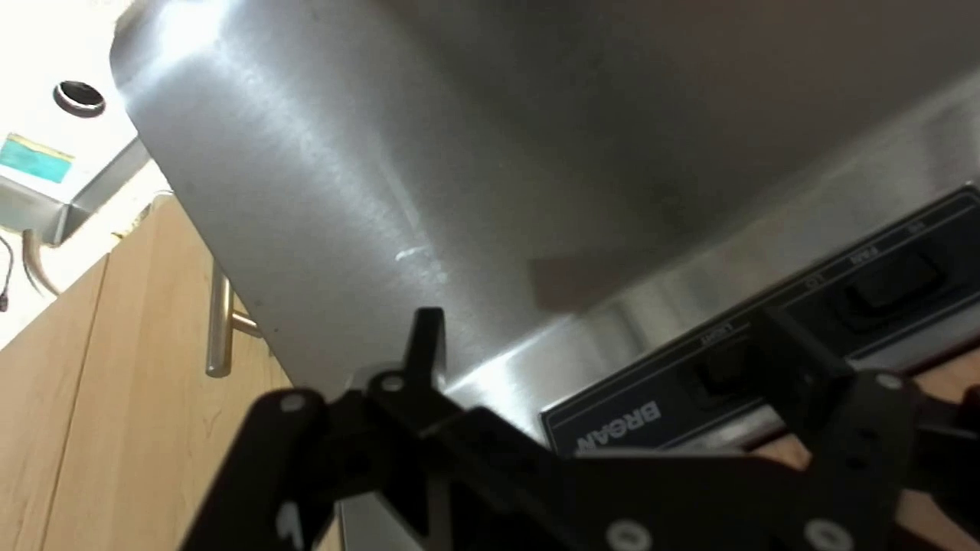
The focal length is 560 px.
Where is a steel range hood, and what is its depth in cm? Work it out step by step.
Pixel: (459, 192)
Edges: (192, 220), (891, 220)
Apparent span = 891 - 192 = 699 px
Real span ~ 21.6 cm
Depth = focal length * real span / apparent span = 560 * 21.6 / 699 = 17.3 cm
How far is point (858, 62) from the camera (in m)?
0.16
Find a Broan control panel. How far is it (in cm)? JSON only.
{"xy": [666, 399], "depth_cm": 17.8}
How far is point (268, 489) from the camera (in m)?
0.09
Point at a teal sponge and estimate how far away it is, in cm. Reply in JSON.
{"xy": [34, 158], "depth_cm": 117.2}
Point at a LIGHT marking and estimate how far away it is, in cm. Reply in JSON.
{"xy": [724, 334], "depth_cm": 17.7}
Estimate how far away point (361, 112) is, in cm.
16.4
